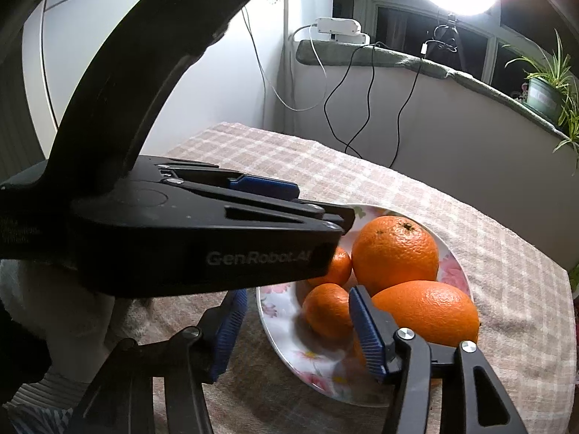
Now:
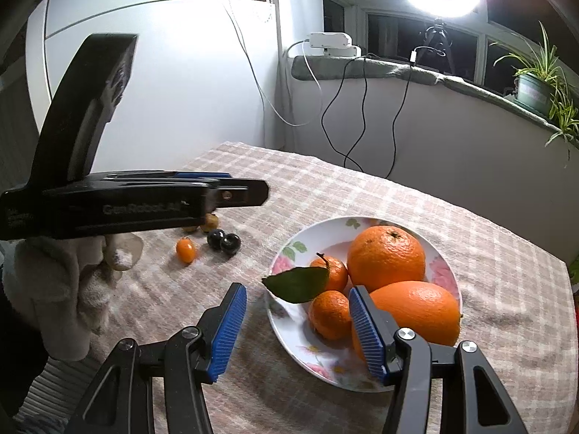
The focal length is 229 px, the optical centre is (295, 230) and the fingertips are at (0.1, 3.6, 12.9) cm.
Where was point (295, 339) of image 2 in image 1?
[289, 342]
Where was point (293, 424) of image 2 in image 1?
out of view
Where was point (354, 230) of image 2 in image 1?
[360, 220]
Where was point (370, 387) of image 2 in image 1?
[373, 402]
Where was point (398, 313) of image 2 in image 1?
[409, 316]
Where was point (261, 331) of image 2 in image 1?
[251, 330]
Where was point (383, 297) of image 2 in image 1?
[395, 297]
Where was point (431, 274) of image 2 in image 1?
[441, 273]
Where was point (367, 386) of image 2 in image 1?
[370, 401]
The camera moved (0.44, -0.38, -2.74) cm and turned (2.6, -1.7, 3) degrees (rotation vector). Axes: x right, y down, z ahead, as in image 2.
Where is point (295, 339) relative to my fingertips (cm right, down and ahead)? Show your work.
In image 1: (289, 342)
Lens distortion: small
Corrected for the turn = (289, 342) rotated by (-2.6, 1.7, -3) degrees = (302, 355)
Parallax in y = 355 - 339 = 16 px
Pixels from centre = 355 - 230 = 125 px
Depth = (focal length × move down - pixels from centre × move ahead) / parallax = (229 × (-0.38) - 125 × (-2.74)) / 16 = (-87.02 - (-342.5)) / 16 = 255.48 / 16 = 16.0 cm
Right of the camera ≈ 0.0 cm
Down from the camera ≈ 8.3 cm
Offset = (right, down, depth) - fingertips = (0.0, 8.3, 16.0) - (0.1, 3.6, 12.9) = (-0.1, 4.7, 3.1) cm
Would closing now pinch that exact spot? no
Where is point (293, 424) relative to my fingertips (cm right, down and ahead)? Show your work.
In image 1: out of view, so can't triangulate
Depth ≈ 12.7 cm
Right of the camera ≈ -0.2 cm
Down from the camera ≈ 14.8 cm
Offset = (right, down, depth) - fingertips = (-0.2, 14.8, 12.7) - (0.1, 3.6, 12.9) = (-0.3, 11.2, -0.2) cm
Would closing now pinch that exact spot? no
